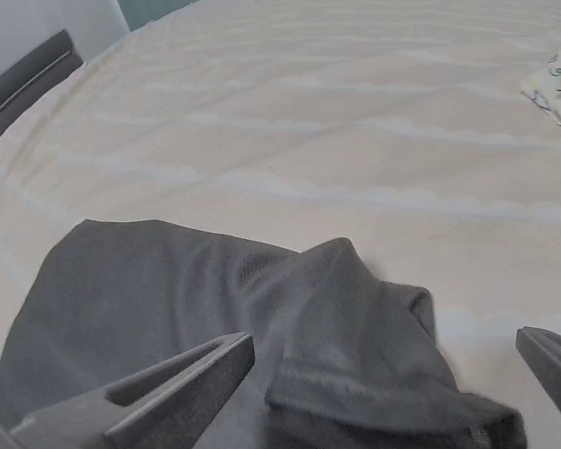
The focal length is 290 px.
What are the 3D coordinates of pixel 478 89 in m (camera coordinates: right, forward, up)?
(0.187, 0.217, 0.132)

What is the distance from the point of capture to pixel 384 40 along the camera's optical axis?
13.16 inches

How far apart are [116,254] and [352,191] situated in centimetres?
15.8

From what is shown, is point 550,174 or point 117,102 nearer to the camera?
point 550,174

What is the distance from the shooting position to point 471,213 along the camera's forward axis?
0.151m

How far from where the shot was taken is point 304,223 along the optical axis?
0.187 metres

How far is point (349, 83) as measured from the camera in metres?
0.279

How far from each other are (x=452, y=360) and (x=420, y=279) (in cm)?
4.5

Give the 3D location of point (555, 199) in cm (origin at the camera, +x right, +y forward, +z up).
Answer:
(17.8, 13.2, 1.3)

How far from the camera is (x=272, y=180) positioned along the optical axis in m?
0.219

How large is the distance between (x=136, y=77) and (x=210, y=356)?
0.577 m

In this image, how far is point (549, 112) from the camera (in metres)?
0.172

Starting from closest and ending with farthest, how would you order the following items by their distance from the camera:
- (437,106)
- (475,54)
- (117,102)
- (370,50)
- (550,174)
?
(550,174) → (437,106) → (475,54) → (370,50) → (117,102)

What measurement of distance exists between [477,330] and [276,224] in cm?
13.5

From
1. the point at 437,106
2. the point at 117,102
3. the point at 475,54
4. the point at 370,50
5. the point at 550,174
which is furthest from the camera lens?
the point at 117,102

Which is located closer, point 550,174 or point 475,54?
point 550,174

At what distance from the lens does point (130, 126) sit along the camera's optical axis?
14.30 inches

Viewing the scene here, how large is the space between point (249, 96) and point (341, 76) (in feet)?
0.352

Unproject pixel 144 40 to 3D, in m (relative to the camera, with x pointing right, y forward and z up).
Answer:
(-0.427, 0.743, 0.501)

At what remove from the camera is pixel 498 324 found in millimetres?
113

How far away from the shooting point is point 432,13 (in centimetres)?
38.3

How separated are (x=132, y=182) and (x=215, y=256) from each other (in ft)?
0.531

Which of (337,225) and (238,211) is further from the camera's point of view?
(238,211)
